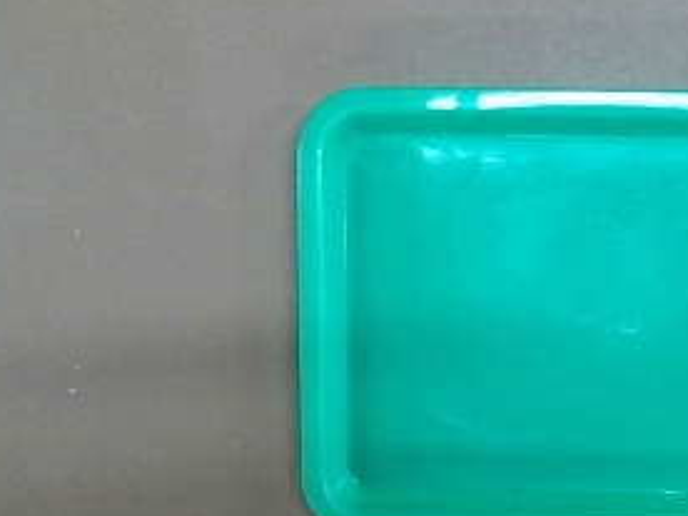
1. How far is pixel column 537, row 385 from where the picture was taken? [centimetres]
about 57.4 centimetres
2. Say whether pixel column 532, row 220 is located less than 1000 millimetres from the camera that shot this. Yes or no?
yes
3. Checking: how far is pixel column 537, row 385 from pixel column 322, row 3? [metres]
about 0.256 metres
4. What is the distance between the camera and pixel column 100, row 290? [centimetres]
about 60.7 centimetres
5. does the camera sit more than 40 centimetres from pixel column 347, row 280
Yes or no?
yes
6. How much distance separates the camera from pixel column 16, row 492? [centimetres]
about 62.5 centimetres
